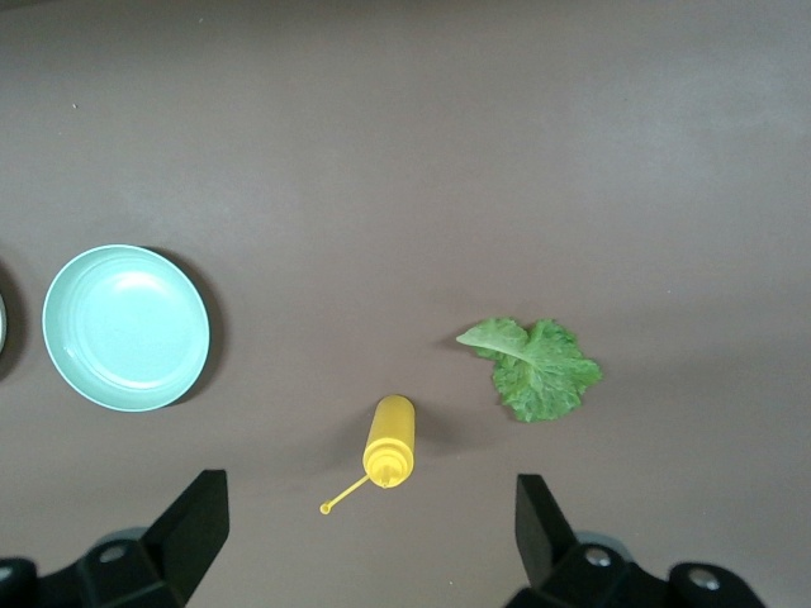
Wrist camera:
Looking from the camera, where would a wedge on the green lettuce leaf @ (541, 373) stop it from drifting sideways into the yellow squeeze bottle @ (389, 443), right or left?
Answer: Left.
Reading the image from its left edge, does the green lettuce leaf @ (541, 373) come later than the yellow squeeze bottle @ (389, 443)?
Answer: Yes.
